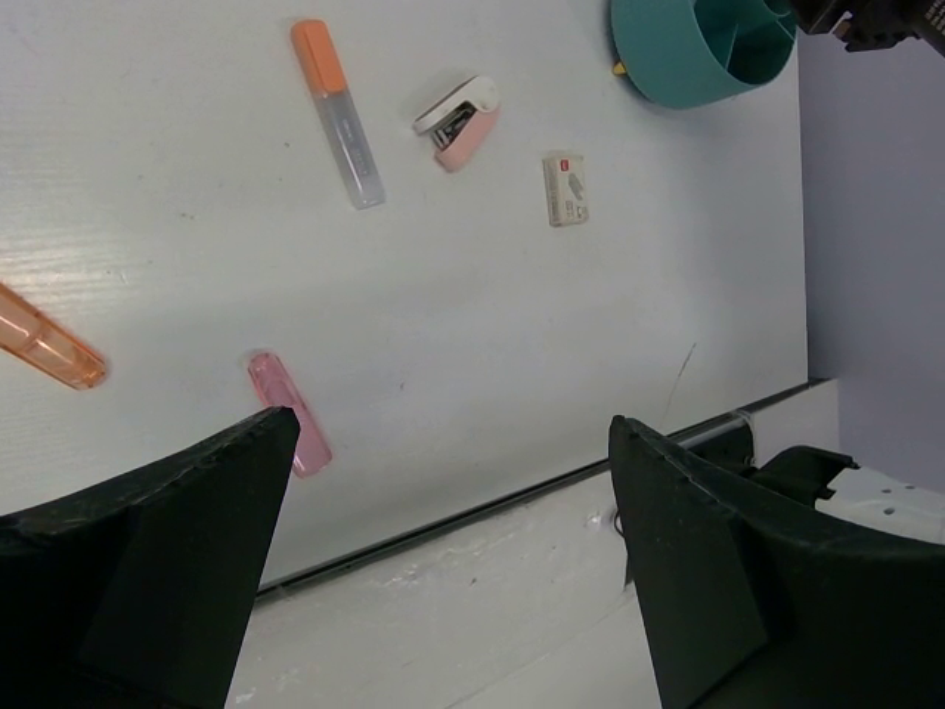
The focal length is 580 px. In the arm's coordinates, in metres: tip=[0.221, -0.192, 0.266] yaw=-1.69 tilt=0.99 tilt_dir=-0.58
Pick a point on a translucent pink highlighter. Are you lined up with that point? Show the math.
Translucent pink highlighter: pixel (273, 384)
Going straight down, the gripper lands at: (239, 372)
Gap right in the image ≈ 0.020 m
Gap up in the image ≈ -0.009 m
Image right, in the arm's axes = (cos(yaw), sin(yaw)) = (cos(-1.69), sin(-1.69)) = (-0.119, -0.993)
Image up, in the arm's axes = (-sin(yaw), cos(yaw)) = (0.993, -0.119)
Move = gap right · image right + gap up · image up = 0.020 · (-0.119, -0.993) + (-0.009) · (0.993, -0.119) = (-0.011, -0.019) m
Target = tip + move = (0.221, -0.192) + (-0.011, -0.019) = (0.210, -0.211) m
Distance to move = √((-0.011)² + (-0.019)²) = 0.022 m
Lined up (within 0.02 m)? 0.022 ≥ 0.02, so no
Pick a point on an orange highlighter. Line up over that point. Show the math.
Orange highlighter: pixel (313, 43)
Going straight down, the gripper lands at: (239, 372)
Gap right in the image ≈ 0.041 m
Gap up in the image ≈ 0.205 m
Image right, in the arm's axes = (cos(yaw), sin(yaw)) = (cos(-1.69), sin(-1.69)) = (-0.119, -0.993)
Image up, in the arm's axes = (-sin(yaw), cos(yaw)) = (0.993, -0.119)
Move = gap right · image right + gap up · image up = 0.041 · (-0.119, -0.993) + 0.205 · (0.993, -0.119) = (0.199, -0.065) m
Target = tip + move = (0.221, -0.192) + (0.199, -0.065) = (0.420, -0.257) m
Distance to move = √(0.199² + (-0.065)²) = 0.209 m
Lined up before moving (within 0.02 m)? 0.209 ≥ 0.02, so no
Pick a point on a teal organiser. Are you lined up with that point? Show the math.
Teal organiser: pixel (690, 55)
Going straight down, the gripper lands at: (239, 372)
Gap right in the image ≈ 0.312 m
Gap up in the image ≈ 0.242 m
Image right, in the arm's axes = (cos(yaw), sin(yaw)) = (cos(-1.69), sin(-1.69)) = (-0.119, -0.993)
Image up, in the arm's axes = (-sin(yaw), cos(yaw)) = (0.993, -0.119)
Move = gap right · image right + gap up · image up = 0.312 · (-0.119, -0.993) + 0.242 · (0.993, -0.119) = (0.203, -0.339) m
Target = tip + move = (0.221, -0.192) + (0.203, -0.339) = (0.424, -0.531) m
Distance to move = √(0.203² + (-0.339)²) = 0.395 m
Lined up (within 0.02 m)? 0.395 ≥ 0.02, so no
